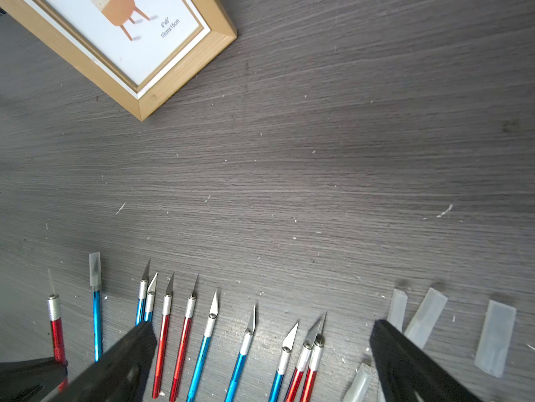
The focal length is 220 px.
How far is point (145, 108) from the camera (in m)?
0.253
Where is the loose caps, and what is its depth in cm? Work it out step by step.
Pixel: (493, 337)
Edges: (487, 373), (504, 304)
Size in pixels = √((504 - 487)² + (373 - 304)²) = 71 px
True size ≈ 4.5 cm
Depth = focal length × true size / size in pixels = 220 × 4.5 / 71 = 13.9 cm
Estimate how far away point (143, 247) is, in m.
0.284
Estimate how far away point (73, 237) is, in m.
0.347
